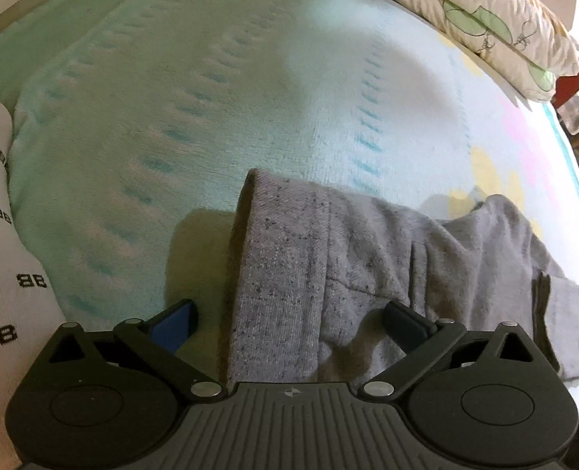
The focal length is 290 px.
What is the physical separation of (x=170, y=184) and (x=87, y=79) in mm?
131

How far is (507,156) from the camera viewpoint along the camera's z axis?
35.2 cm

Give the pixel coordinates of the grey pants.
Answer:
[333,256]

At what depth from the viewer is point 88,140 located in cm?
15.4

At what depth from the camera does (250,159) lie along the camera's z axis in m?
0.188

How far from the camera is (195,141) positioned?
0.588 feet

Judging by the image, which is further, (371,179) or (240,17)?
(240,17)

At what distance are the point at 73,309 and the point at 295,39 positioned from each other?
0.314 m

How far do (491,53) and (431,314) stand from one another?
739mm

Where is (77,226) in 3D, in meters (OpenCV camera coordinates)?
(-0.118, -0.006, 0.135)

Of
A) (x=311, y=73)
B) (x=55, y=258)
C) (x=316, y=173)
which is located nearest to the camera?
(x=55, y=258)

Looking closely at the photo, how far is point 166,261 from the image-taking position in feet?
0.481

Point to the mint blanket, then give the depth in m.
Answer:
[176,111], 0.184 m

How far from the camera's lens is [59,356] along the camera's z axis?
2.62 inches

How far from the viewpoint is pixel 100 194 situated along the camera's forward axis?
0.478 ft

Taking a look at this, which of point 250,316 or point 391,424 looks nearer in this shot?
point 391,424

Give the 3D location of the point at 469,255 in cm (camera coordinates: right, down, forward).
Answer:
(12.4, 1.3, 17.6)

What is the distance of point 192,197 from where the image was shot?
165 millimetres

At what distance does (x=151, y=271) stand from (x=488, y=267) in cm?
22.9
